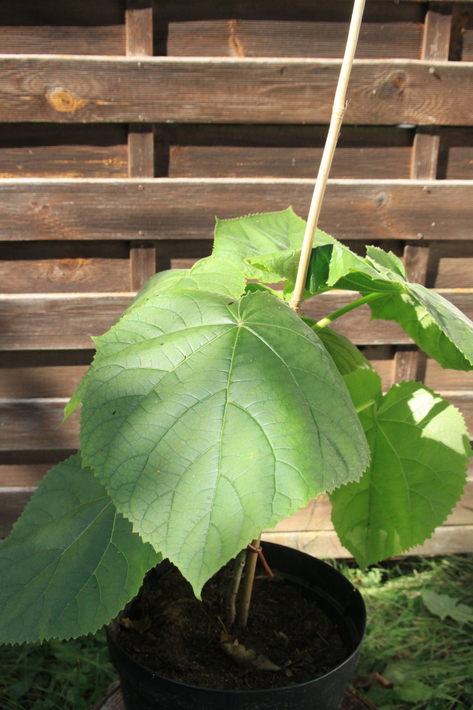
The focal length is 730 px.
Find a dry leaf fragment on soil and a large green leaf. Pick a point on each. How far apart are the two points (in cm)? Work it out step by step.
Dry leaf fragment on soil: at (245, 654), depth ~ 72.7 cm
Large green leaf: at (216, 422), depth ~ 54.3 cm
Offset across the image ~ 24.8 cm
Depth offset = 72.7 - 54.3 = 18.4 cm
Straight-line distance = sqrt(offset across the image**2 + depth offset**2) = sqrt(24.8**2 + 18.4**2) = 30.9 cm
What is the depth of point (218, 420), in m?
0.543
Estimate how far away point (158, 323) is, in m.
0.596
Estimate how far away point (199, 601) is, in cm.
81.1
